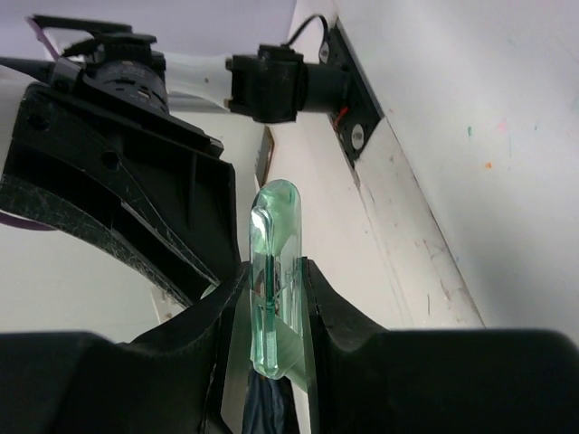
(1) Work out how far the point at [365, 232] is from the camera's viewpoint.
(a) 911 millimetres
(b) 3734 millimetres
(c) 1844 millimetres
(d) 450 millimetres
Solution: d
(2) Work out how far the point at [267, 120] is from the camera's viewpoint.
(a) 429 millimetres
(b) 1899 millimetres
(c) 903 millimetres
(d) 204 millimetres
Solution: a
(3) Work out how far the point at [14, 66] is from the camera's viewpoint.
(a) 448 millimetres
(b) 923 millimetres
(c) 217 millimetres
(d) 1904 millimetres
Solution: c
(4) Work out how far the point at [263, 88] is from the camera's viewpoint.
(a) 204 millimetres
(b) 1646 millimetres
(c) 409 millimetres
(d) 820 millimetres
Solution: c
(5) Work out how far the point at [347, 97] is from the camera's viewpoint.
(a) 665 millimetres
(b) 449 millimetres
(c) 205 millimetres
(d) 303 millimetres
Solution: b
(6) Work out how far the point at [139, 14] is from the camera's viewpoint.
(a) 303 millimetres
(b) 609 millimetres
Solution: b
